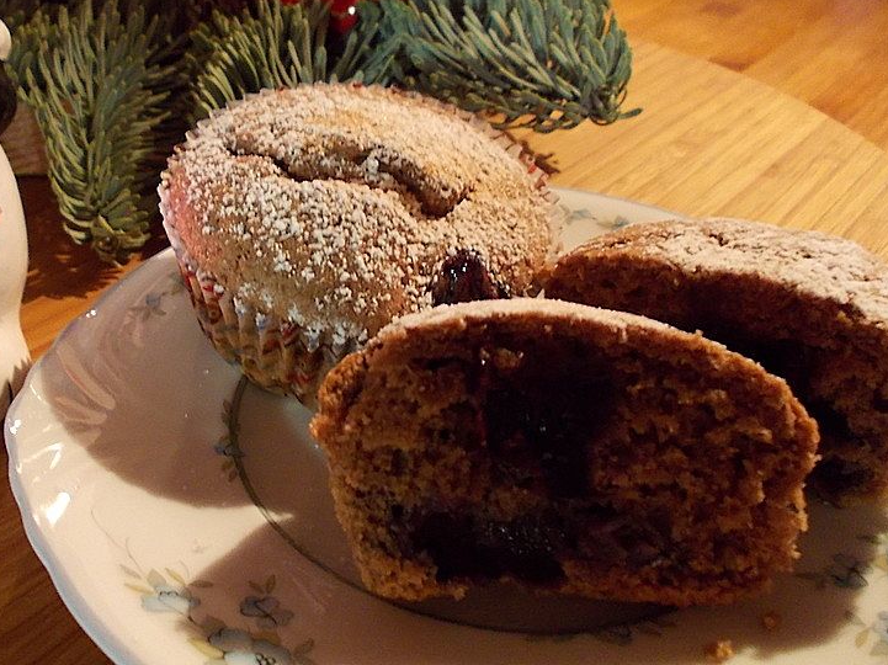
The paper muffin liner at column 287, row 340 is at a depth of 21.6 cm.
The halved muffin at column 563, row 458 is at a depth of 18.5 cm.
The whole muffin at column 345, row 221 is at a depth of 21.1 cm.
The spot at pixel column 267, row 549 is at a depth of 19.8 cm.
The spot at pixel column 40, row 462 is at a depth of 20.3 cm.
The spot at pixel column 584, row 457 is at a depth of 18.5 cm.
The vector from the paper muffin liner at column 287, row 340 to the halved muffin at column 563, row 458 has a length of 5.5 cm.
